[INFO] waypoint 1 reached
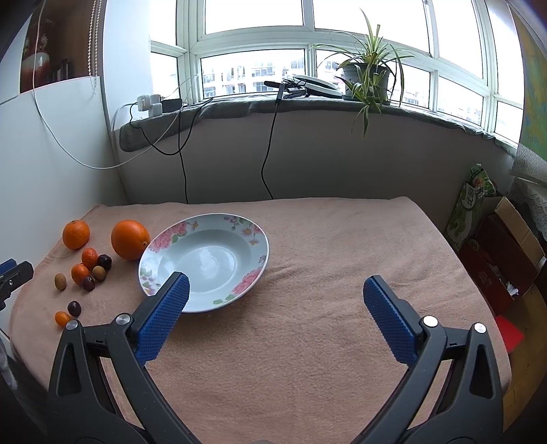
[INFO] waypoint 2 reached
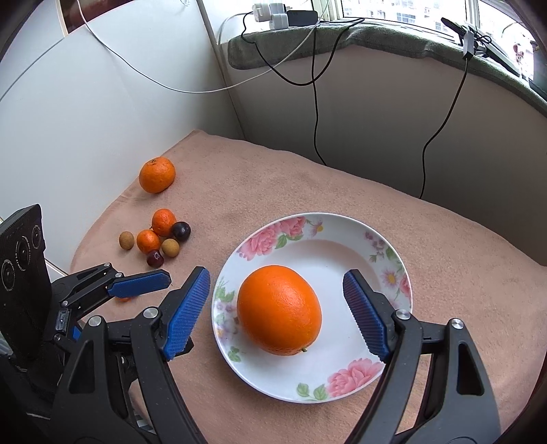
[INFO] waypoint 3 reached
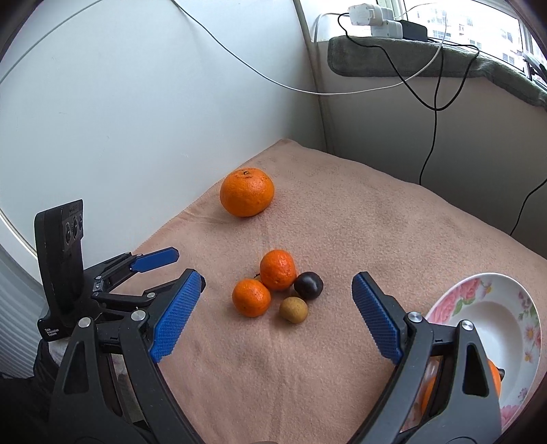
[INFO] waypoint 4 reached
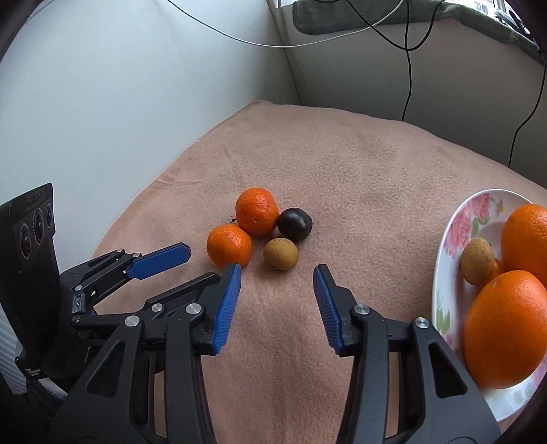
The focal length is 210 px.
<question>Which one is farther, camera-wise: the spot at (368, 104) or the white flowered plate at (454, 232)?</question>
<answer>spot at (368, 104)</answer>
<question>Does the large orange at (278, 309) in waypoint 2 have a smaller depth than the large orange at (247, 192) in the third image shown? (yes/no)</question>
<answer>Yes</answer>
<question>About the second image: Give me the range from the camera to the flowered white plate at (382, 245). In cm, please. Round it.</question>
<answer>18</answer>
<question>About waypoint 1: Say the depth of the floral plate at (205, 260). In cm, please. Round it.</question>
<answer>28</answer>
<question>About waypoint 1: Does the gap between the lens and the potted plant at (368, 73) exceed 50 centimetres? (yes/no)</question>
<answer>No</answer>
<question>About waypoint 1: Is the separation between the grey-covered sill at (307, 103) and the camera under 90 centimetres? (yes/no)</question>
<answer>Yes</answer>
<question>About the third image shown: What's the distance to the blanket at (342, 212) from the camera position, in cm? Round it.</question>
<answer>25</answer>
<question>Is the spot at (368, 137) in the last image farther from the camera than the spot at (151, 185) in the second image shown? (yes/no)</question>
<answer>No</answer>
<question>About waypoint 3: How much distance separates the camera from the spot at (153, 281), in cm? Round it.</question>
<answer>24</answer>
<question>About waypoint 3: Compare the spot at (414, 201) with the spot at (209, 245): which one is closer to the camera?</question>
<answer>spot at (414, 201)</answer>
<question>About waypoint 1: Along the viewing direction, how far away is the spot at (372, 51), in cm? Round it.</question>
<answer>40</answer>
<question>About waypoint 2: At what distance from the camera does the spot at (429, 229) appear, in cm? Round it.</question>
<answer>20</answer>
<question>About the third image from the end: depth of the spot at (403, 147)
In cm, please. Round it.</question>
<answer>31</answer>
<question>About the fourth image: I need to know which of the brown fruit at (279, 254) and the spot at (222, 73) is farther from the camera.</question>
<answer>spot at (222, 73)</answer>
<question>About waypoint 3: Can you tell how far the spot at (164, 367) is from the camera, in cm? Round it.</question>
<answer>16</answer>
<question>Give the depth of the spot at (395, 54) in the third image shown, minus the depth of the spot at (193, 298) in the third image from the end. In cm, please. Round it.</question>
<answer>14</answer>
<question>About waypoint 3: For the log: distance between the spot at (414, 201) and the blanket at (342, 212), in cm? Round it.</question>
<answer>10</answer>
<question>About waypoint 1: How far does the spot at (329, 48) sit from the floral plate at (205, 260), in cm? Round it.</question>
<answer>126</answer>
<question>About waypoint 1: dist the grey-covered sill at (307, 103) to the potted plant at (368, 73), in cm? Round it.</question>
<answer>16</answer>
